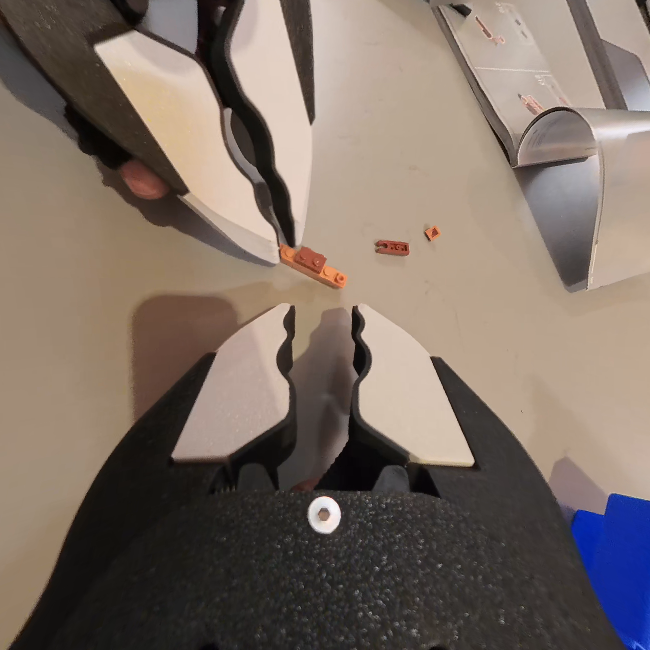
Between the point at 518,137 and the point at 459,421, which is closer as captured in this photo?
the point at 459,421

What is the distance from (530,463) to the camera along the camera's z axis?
0.207ft

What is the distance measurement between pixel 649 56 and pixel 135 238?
28.51 inches

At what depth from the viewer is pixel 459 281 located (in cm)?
19.5

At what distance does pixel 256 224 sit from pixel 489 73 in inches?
11.78

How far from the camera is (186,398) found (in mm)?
76

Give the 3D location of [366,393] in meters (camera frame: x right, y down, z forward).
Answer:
(0.012, 0.020, 0.080)

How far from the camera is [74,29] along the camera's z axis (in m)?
0.071

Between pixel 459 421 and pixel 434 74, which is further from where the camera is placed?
pixel 434 74

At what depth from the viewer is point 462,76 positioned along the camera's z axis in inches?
10.02

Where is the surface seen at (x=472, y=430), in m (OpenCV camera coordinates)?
(0.038, 0.027, 0.070)

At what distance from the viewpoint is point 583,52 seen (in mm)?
340

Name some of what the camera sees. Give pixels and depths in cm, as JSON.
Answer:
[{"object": "strip", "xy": [330, 274], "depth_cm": 15.7}, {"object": "open instruction booklet", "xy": [527, 88], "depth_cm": 27.1}, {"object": "dark brown clip plate", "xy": [392, 246], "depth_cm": 18.1}]

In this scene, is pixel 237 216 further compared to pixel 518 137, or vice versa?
pixel 518 137

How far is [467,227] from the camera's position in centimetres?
21.0

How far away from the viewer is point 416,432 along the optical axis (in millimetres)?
69

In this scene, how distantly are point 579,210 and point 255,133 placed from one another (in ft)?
1.012

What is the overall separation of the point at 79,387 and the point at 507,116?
369 mm
